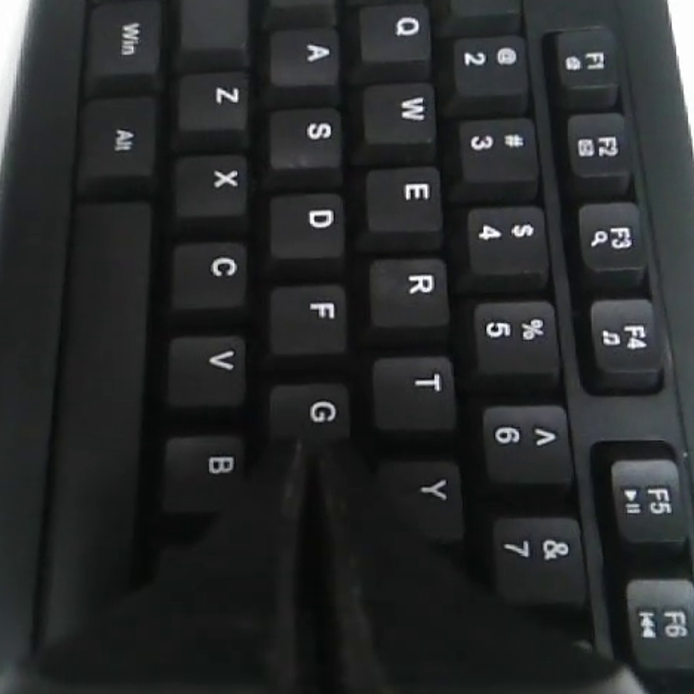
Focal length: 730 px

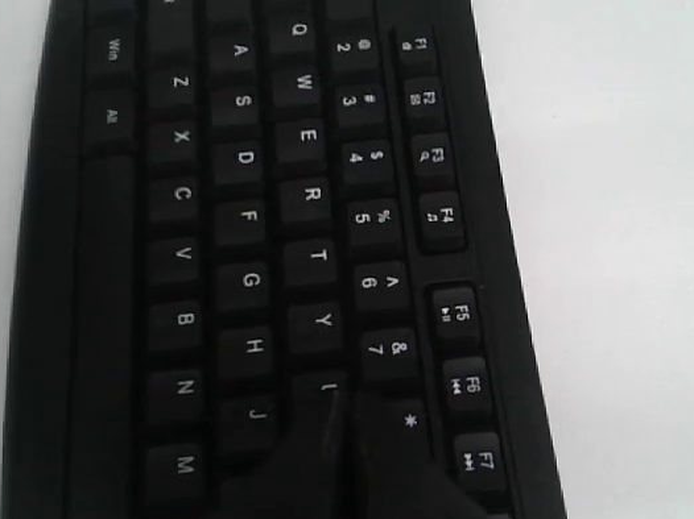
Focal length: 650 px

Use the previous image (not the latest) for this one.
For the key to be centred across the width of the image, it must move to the right.
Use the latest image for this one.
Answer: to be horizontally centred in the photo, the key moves right.
